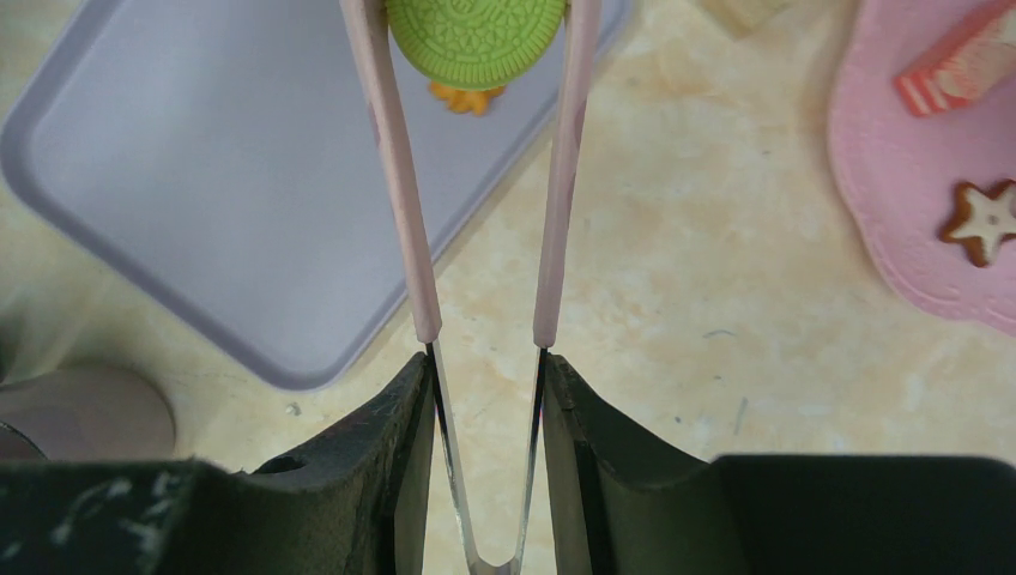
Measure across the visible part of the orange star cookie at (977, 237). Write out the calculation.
Actual size ≈ 4.5 cm
Endpoints: (977, 188), (977, 266)
Size in the image = 266 - 188 = 78 px
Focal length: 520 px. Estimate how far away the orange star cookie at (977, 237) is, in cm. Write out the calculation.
Distance from the camera = focal length * actual size / size in the image = 520 * 4.5 / 78 = 30.0 cm
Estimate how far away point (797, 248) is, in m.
0.305
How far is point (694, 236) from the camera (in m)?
0.302
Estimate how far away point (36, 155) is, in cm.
28.4
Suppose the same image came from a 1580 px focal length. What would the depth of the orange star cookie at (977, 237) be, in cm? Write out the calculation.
Distance from the camera = focal length * actual size / size in the image = 1580 * 4.5 / 78 = 91.2 cm
